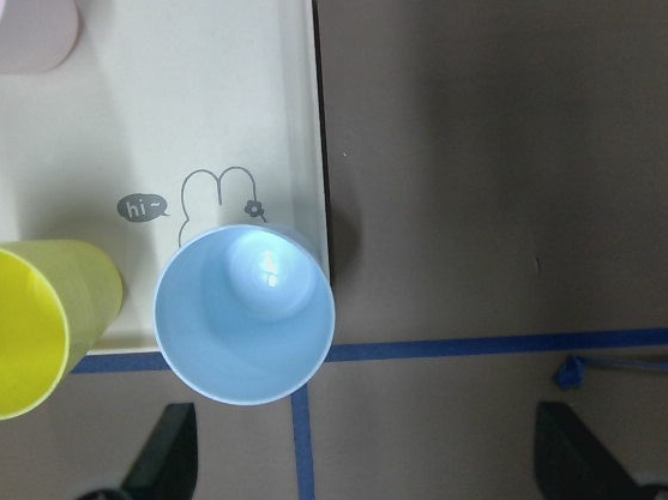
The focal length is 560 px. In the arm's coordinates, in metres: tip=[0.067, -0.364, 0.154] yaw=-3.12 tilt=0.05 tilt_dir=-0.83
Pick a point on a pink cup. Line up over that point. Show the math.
Pink cup: pixel (8, 13)
Going straight down, the gripper lands at: (362, 295)
Offset right in the picture ≈ -0.144 m
Offset up in the picture ≈ 0.138 m
Picture right, in the arm's axes = (cos(yaw), sin(yaw)) = (cos(-3.12), sin(-3.12)) = (-1.000, -0.022)
Picture up, in the arm's axes = (-sin(yaw), cos(yaw)) = (0.022, -1.000)
Move = offset right × picture right + offset up × picture up = -0.144 × (-1.000, -0.022) + 0.138 × (0.022, -1.000) = (0.147, -0.135) m
New position = tip + move = (0.067, -0.364) + (0.147, -0.135) = (0.214, -0.499) m
Distance to move = √(0.147² + (-0.135)²) = 0.200 m
Lined up already (within 0.02 m)? 0.200 ≥ 0.02, so no
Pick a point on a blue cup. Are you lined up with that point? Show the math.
Blue cup: pixel (244, 296)
Going straight down, the gripper lands at: (362, 295)
Offset right in the picture ≈ -0.065 m
Offset up in the picture ≈ 0.001 m
Picture right, in the arm's axes = (cos(yaw), sin(yaw)) = (cos(-3.12), sin(-3.12)) = (-1.000, -0.022)
Picture up, in the arm's axes = (-sin(yaw), cos(yaw)) = (0.022, -1.000)
Move = offset right × picture right + offset up × picture up = -0.065 × (-1.000, -0.022) + 0.001 × (0.022, -1.000) = (0.065, 0.000) m
New position = tip + move = (0.067, -0.364) + (0.065, 0.000) = (0.132, -0.364) m
Distance to move = √(0.065² + 0.000²) = 0.065 m
Lined up (within 0.02 m)? 0.065 ≥ 0.02, so no
